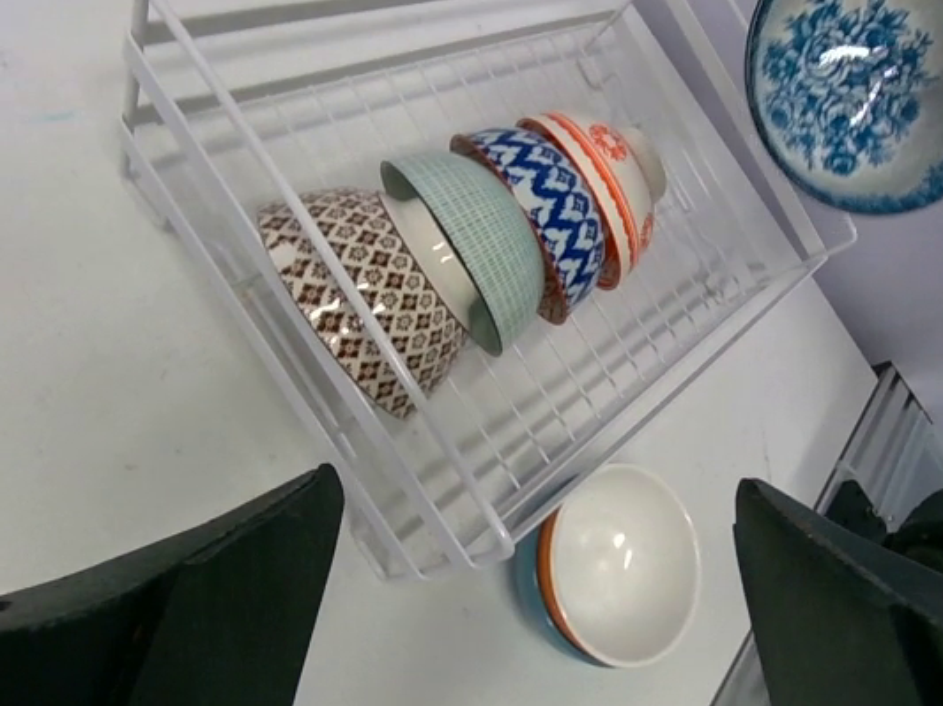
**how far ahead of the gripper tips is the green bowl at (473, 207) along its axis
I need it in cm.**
18.5 cm.

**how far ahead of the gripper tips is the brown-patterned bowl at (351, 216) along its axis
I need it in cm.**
15.8 cm.

